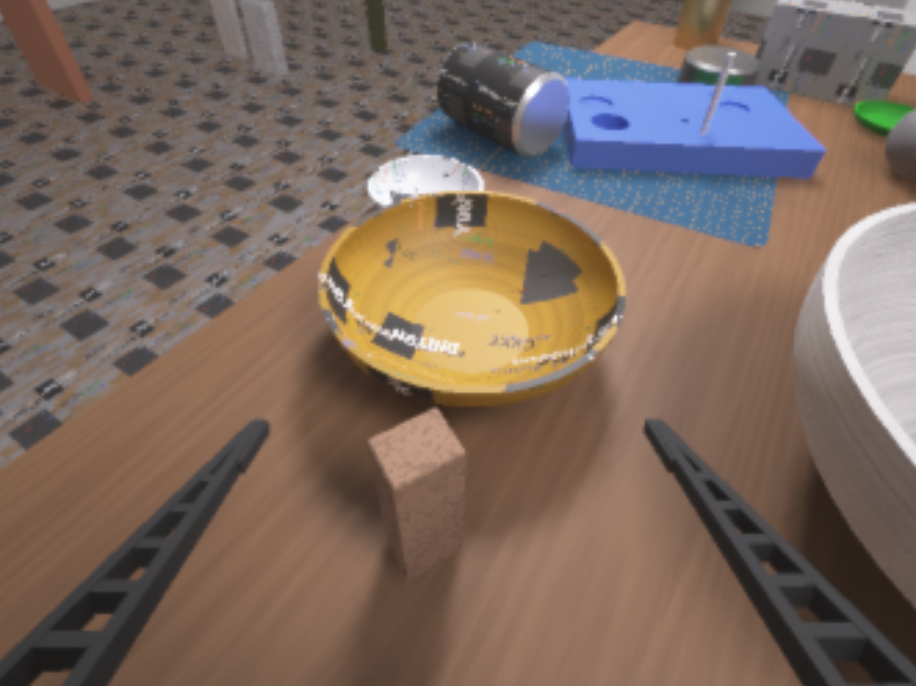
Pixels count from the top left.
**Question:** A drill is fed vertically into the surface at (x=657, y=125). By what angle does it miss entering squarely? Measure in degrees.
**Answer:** 0 degrees

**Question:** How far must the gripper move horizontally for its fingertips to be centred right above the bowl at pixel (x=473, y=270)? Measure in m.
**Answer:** 0.141 m

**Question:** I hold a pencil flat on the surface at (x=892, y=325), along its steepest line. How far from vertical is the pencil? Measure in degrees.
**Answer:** 43 degrees

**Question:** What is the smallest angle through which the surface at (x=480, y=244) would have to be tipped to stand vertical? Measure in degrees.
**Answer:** 51 degrees

